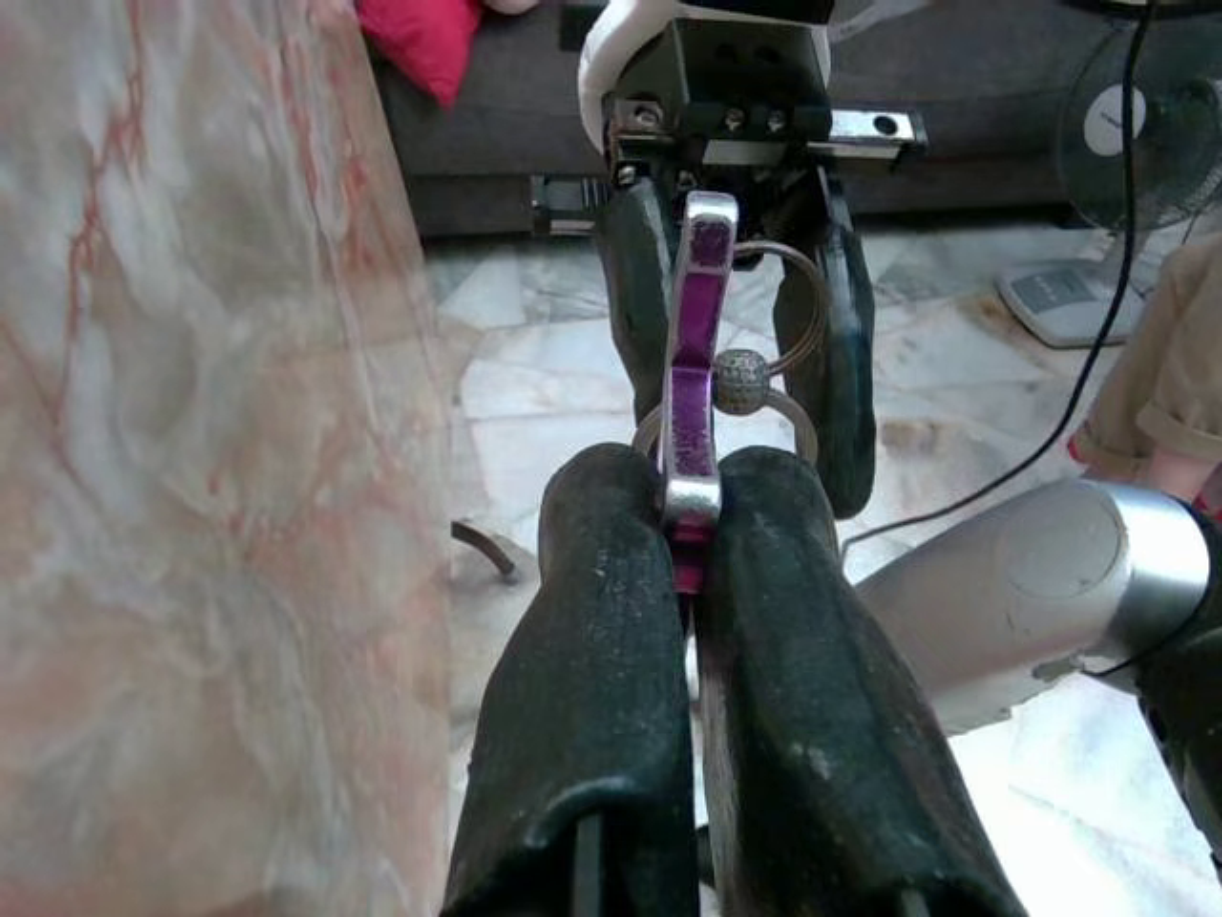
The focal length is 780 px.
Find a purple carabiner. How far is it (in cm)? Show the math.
Pixel: (711, 214)
Edge pixels: (683, 592), (707, 194)
Size in pixels = √((707 − 683)² + (592 − 194)²) = 399 px
Actual size ≈ 4.5 cm
Depth = focal length × actual size ÷ size in pixels = 780 × 4.5 ÷ 399 = 8.8 cm
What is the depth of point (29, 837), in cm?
19.3
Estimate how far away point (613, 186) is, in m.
0.199
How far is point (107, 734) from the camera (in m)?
0.227
